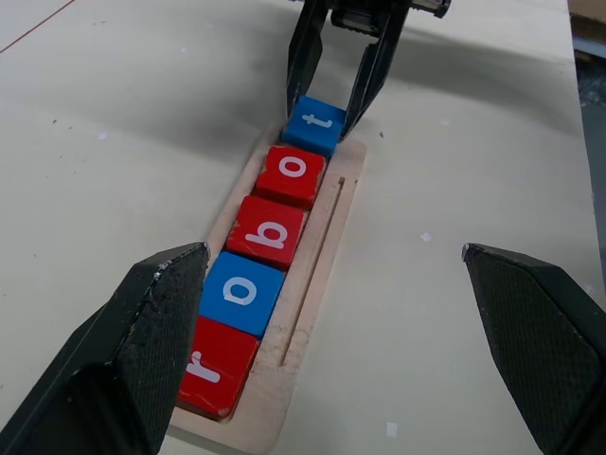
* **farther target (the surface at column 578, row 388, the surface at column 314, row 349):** The surface at column 314, row 349.
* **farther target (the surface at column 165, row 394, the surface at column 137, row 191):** The surface at column 137, row 191.
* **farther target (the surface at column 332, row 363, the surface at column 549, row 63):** The surface at column 549, row 63.
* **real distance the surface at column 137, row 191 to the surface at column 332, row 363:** 12.6 centimetres.
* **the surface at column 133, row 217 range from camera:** 18.1 centimetres.
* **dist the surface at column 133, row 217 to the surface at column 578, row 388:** 17.8 centimetres.
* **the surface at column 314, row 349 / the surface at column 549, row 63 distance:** 30.2 centimetres.
